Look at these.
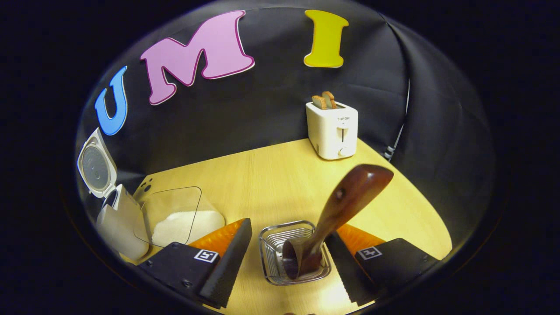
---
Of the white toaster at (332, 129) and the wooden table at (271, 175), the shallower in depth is the white toaster.
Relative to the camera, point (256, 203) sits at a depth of 13 inches.
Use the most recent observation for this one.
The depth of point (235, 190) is 15 inches.
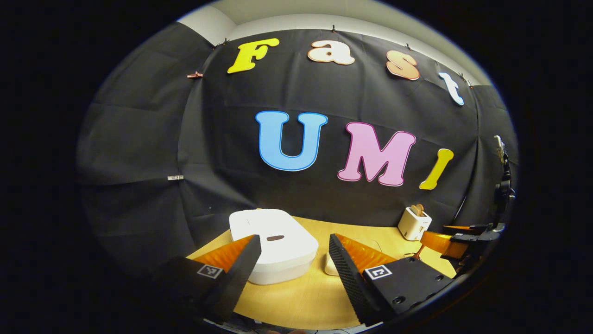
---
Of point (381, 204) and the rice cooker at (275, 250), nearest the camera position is the rice cooker at (275, 250).
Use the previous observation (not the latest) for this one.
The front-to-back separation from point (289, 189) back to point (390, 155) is 7 inches.
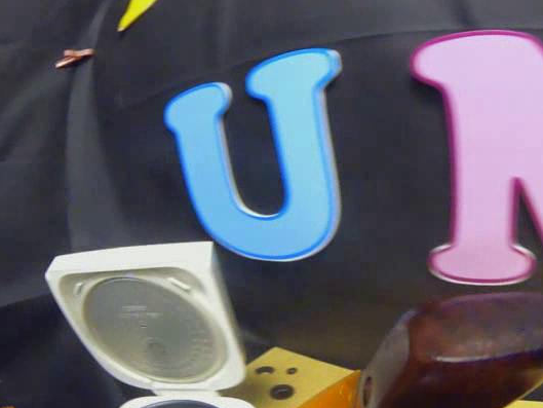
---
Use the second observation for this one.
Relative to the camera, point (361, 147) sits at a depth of 24 inches.
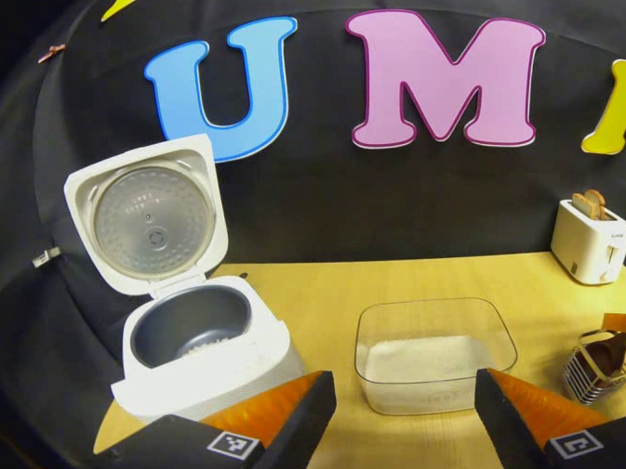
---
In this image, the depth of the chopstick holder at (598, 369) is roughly 8 inches.
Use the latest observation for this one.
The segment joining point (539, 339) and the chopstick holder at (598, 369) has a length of 7 inches.
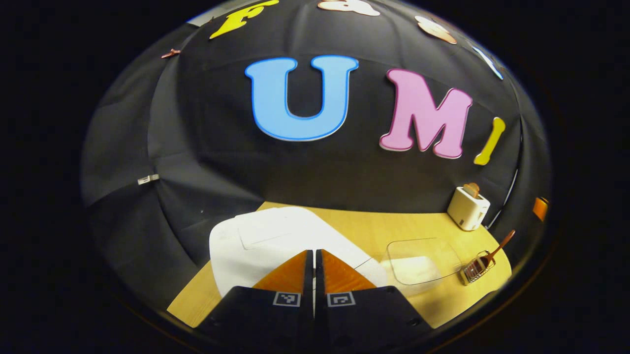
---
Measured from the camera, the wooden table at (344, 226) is 23 inches away.
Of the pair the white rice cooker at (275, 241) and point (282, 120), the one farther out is point (282, 120).
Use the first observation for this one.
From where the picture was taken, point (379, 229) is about 8 inches away.
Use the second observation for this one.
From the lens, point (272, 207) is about 33 inches away.
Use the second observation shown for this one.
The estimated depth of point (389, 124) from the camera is 22 inches.
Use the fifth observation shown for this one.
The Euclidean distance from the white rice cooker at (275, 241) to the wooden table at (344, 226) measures 15 inches.
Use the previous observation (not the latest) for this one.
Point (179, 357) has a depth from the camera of 17 inches.
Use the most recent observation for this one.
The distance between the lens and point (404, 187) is 21 inches.
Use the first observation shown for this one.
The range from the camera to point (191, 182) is 17 inches.
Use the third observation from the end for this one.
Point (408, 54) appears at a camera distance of 11 inches.
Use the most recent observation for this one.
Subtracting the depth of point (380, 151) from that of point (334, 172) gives 3 inches.
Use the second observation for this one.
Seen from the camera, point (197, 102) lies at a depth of 26 inches.
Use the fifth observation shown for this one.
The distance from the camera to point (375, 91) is 14 inches.
